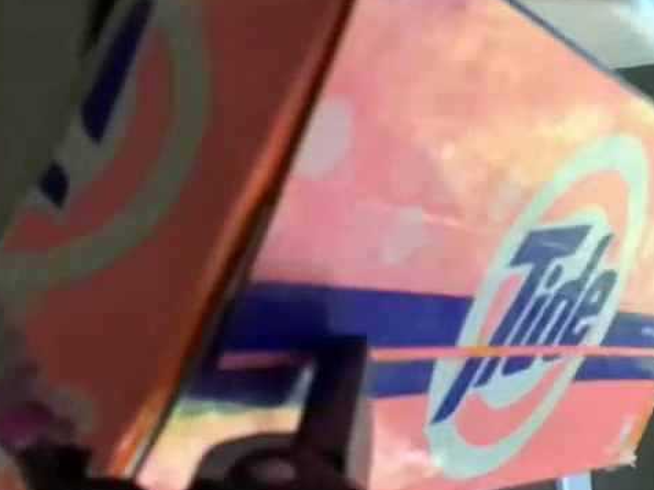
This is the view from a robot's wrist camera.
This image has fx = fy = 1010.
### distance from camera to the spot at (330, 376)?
140 mm.

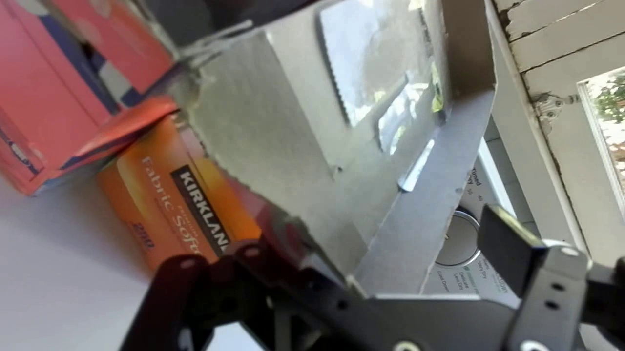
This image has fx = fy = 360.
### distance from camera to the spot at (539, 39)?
521 mm.

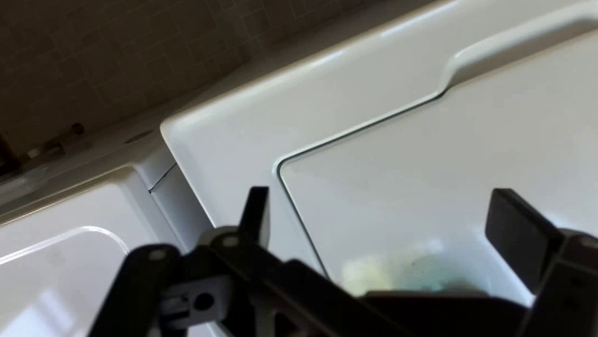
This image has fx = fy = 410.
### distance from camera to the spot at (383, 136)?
387 mm.

